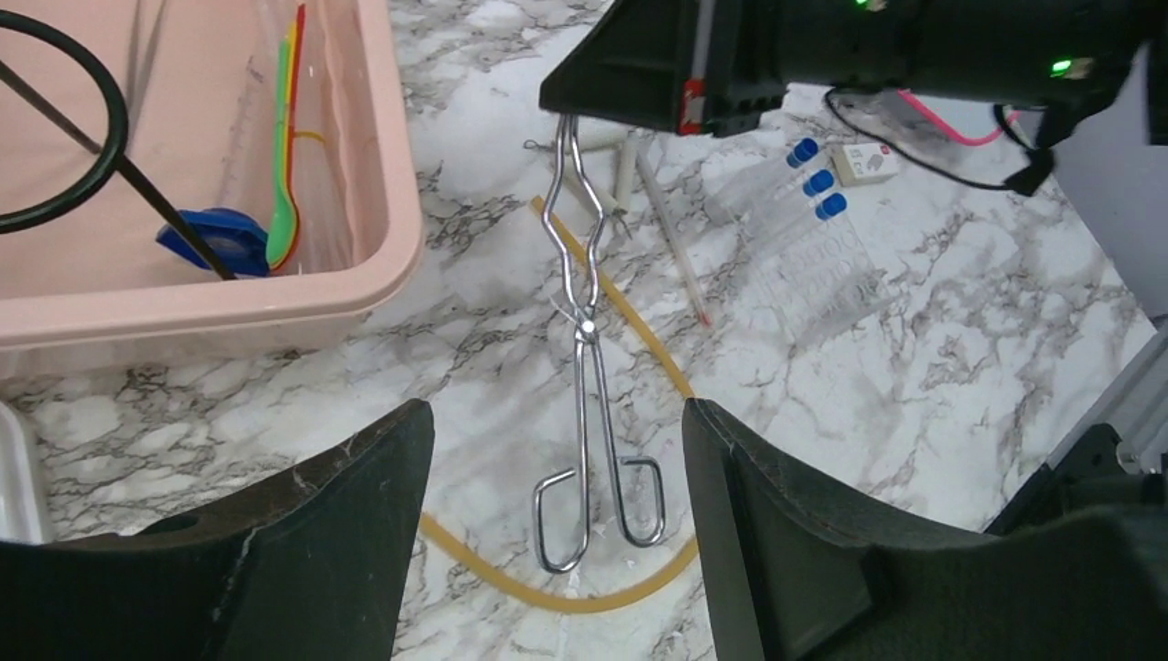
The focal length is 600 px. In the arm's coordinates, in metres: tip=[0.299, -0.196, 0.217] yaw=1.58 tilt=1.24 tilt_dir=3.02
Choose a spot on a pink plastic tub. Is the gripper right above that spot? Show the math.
Pink plastic tub: at (108, 303)
Spot straight below the gripper: (448, 488)
Gap right in the picture ≈ -0.119 m
Gap up in the picture ≈ 0.034 m
Picture right, in the arm's axes = (cos(yaw), sin(yaw)) = (cos(1.58), sin(1.58)) = (-0.009, 1.000)
Picture up, in the arm's axes = (-sin(yaw), cos(yaw)) = (-1.000, -0.009)
Move = gap right × picture right + gap up × picture up = -0.119 × (-0.009, 1.000) + 0.034 × (-1.000, -0.009) = (-0.033, -0.119) m
Goal = tip + move = (0.299, -0.196) + (-0.033, -0.119) = (0.266, -0.315) m
Length of the move = √((-0.033)² + (-0.119)²) = 0.123 m
Lined up (within 0.02 m)? 0.123 ≥ 0.02, so no
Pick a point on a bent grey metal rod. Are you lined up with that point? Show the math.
Bent grey metal rod: at (581, 309)
Spot straight below the gripper: (448, 488)
Gap right in the picture ≈ 0.075 m
Gap up in the picture ≈ 0.112 m
Picture right, in the arm's axes = (cos(yaw), sin(yaw)) = (cos(1.58), sin(1.58)) = (-0.009, 1.000)
Picture up, in the arm's axes = (-sin(yaw), cos(yaw)) = (-1.000, -0.009)
Move = gap right × picture right + gap up × picture up = 0.075 × (-0.009, 1.000) + 0.112 × (-1.000, -0.009) = (-0.113, 0.074) m
Goal = tip + move = (0.299, -0.196) + (-0.113, 0.074) = (0.186, -0.122) m
Length of the move = √((-0.113)² + 0.074²) = 0.135 m
Lined up (within 0.02 m)? 0.135 ≥ 0.02, so no
